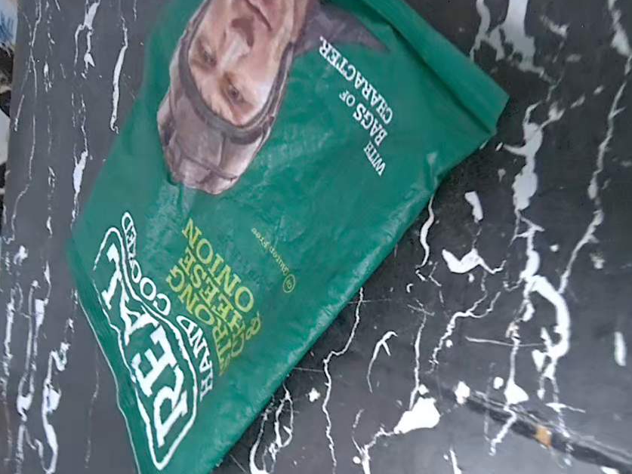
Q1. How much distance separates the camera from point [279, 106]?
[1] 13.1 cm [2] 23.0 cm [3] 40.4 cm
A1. [2] 23.0 cm

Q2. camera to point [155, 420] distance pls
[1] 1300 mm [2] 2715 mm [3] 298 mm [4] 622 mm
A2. [3] 298 mm

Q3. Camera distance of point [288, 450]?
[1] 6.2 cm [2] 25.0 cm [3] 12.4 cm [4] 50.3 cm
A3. [2] 25.0 cm

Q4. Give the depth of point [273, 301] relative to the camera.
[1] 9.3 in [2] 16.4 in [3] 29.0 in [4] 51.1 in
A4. [1] 9.3 in

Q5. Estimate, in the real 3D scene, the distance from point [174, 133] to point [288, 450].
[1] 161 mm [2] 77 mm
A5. [1] 161 mm

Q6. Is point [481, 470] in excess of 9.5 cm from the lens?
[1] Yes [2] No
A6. [1] Yes

